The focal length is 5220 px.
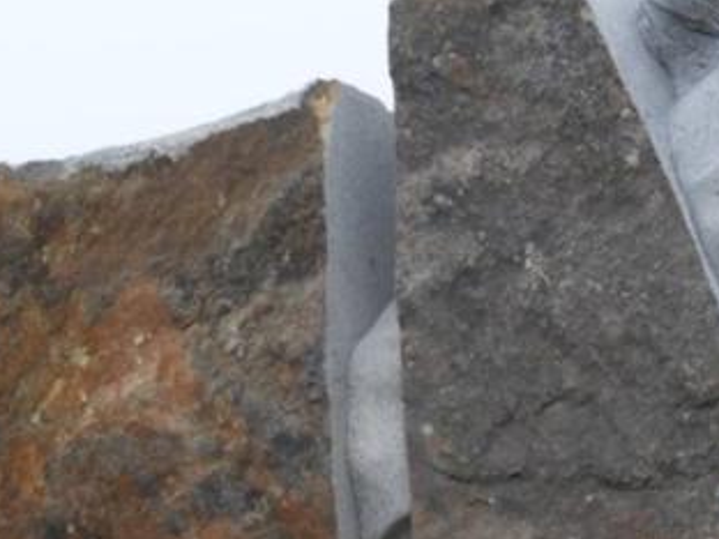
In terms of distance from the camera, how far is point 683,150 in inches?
418

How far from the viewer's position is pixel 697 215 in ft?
34.4

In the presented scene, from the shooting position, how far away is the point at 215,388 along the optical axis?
11928 mm

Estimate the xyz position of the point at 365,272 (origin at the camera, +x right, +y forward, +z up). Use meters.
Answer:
(0.01, 11.95, -0.01)

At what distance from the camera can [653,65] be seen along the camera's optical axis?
36.3ft

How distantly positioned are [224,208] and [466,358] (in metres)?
1.37

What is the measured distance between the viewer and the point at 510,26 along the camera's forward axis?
11.1 metres

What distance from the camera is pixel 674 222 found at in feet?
34.1

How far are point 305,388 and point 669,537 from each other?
5.34ft

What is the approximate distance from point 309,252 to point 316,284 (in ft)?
0.34

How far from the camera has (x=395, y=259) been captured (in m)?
11.8

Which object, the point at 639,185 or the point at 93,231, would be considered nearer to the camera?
the point at 639,185

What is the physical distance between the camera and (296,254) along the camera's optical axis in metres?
11.8

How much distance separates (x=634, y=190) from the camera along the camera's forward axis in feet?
34.6

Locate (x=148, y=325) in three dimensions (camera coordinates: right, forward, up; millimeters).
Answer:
(-495, 12269, -133)

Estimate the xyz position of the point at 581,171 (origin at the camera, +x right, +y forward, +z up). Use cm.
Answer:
(46, 1071, 20)

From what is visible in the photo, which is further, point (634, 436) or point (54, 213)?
point (54, 213)

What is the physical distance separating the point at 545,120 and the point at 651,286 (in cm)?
58

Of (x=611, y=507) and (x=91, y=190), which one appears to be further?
(x=91, y=190)

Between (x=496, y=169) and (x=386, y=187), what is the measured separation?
129 centimetres

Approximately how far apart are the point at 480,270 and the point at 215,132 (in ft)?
4.84
